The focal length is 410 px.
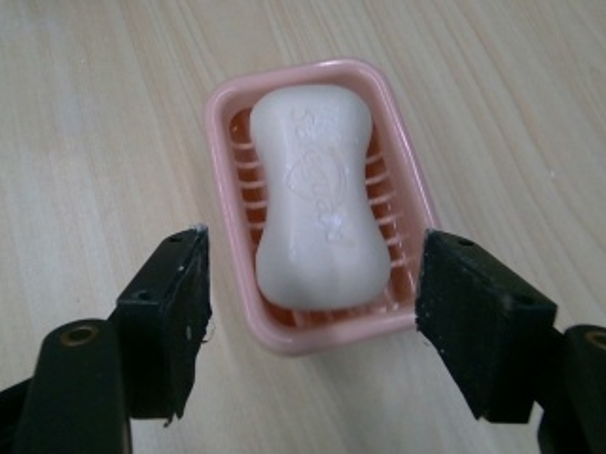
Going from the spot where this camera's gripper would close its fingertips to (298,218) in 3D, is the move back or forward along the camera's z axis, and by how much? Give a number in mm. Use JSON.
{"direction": "forward", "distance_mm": 34}

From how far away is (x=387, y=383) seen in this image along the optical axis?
7.18 inches

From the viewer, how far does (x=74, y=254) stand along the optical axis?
184mm

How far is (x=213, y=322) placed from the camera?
0.182 m

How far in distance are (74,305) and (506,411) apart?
174 millimetres

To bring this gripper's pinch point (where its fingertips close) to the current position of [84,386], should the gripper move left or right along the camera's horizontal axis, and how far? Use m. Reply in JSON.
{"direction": "left", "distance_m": 0.030}

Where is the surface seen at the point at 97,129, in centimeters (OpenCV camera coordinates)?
(-10.5, -5.0, 20.1)

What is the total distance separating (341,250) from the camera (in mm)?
144

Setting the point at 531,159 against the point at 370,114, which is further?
the point at 531,159

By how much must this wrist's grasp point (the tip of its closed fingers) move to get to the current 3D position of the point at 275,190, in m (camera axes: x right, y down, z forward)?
(-0.011, -0.022, 0.041)

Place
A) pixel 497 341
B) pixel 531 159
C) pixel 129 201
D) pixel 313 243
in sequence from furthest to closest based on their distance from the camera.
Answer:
1. pixel 531 159
2. pixel 129 201
3. pixel 313 243
4. pixel 497 341

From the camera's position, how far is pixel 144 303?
0.066 meters

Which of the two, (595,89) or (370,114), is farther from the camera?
(595,89)

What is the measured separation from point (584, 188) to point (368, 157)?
0.113 meters

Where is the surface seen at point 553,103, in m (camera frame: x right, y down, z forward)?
(0.131, -0.065, 0.224)

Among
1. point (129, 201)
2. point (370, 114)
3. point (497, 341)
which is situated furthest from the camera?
point (129, 201)

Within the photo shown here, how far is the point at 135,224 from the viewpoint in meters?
0.190

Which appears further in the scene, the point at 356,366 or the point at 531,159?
the point at 531,159

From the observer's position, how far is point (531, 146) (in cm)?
21.7

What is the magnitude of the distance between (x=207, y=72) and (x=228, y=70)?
11mm

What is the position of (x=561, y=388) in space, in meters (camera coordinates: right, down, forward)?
(0.040, 0.025, 0.067)

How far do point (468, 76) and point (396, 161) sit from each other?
0.280ft

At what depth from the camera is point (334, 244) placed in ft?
0.471

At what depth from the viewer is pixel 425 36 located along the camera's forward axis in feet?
0.752

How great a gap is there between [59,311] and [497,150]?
225 mm

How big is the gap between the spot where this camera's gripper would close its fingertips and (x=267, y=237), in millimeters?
41

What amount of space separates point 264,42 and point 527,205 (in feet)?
0.520
